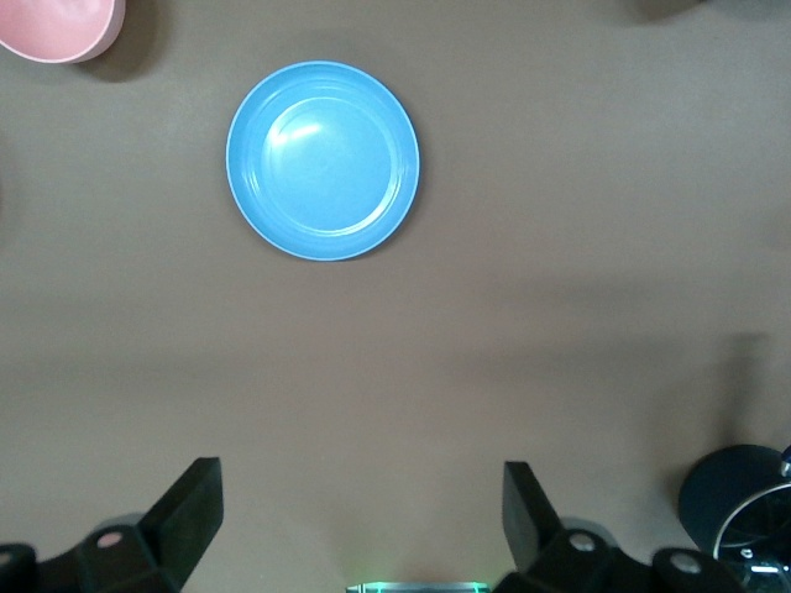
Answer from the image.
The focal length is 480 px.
How much is the width of the blue plate? A rough figure will do. Say it as you would aloud.

eight inches

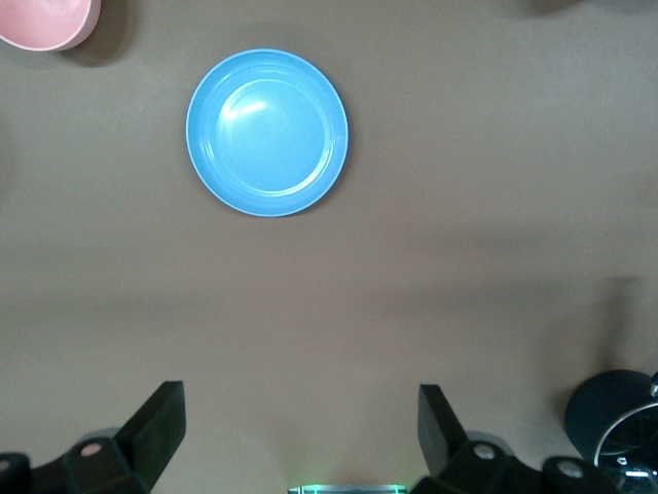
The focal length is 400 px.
How much is the width of the sky blue plate? A rough figure will do. Say it as you would aloud.

eight inches

